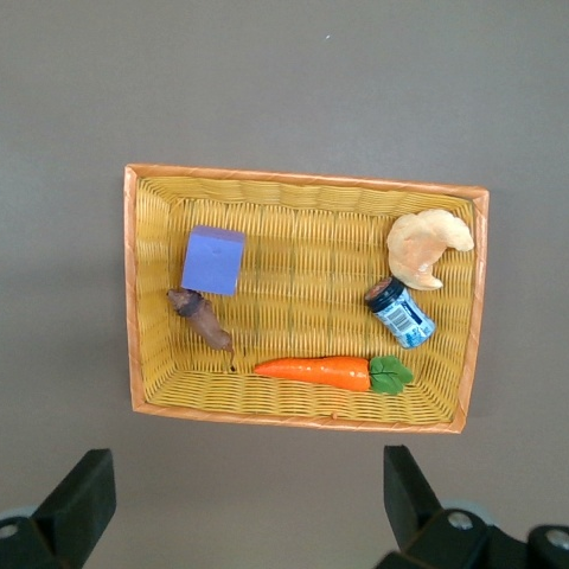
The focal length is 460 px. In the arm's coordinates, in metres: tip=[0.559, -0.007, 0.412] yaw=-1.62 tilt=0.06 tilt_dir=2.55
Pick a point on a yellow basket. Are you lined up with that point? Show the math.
Yellow basket: pixel (302, 181)
Where the gripper would land: (280, 278)
Gap right in the image: about 0.026 m
Gap up in the image: about 0.113 m
Image right, in the arm's axes = (cos(yaw), sin(yaw)) = (cos(-1.62), sin(-1.62)) = (-0.049, -0.999)
Image up, in the arm's axes = (-sin(yaw), cos(yaw)) = (0.999, -0.049)
Move = gap right * image right + gap up * image up = 0.026 * (-0.049, -0.999) + 0.113 * (0.999, -0.049) = (0.112, -0.032) m
Goal = tip + move = (0.559, -0.007) + (0.112, -0.032) = (0.671, -0.039) m
Length of the move = sqrt(0.112^2 + (-0.032)^2) = 0.116 m
Lined up (within 0.02 m)? 0.116 >= 0.02, so no
